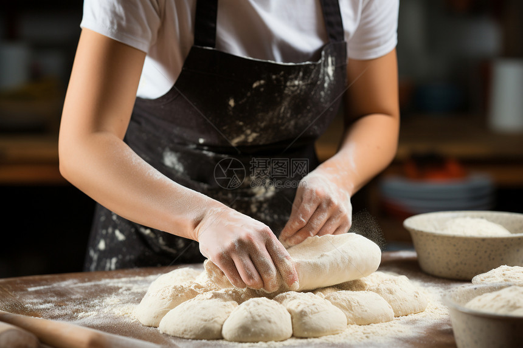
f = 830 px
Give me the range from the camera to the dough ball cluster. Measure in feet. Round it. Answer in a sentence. The dough ball cluster lies at roughly 4 feet from the camera.
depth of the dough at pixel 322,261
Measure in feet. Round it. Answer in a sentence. The dough at pixel 322,261 lies at roughly 4 feet from the camera.
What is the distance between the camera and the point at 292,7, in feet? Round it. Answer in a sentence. The depth at the point at 292,7 is 5 feet.
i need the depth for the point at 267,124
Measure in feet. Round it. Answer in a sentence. The distance from the camera to the point at 267,124 comes out to 5 feet.
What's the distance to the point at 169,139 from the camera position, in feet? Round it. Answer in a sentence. Seen from the camera, the point at 169,139 lies at a depth of 5 feet.
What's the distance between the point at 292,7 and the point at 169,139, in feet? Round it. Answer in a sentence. Taking depth into account, the point at 292,7 and the point at 169,139 are 1 foot apart.
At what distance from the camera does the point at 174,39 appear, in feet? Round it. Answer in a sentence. Looking through the camera, the point at 174,39 is about 4 feet away.
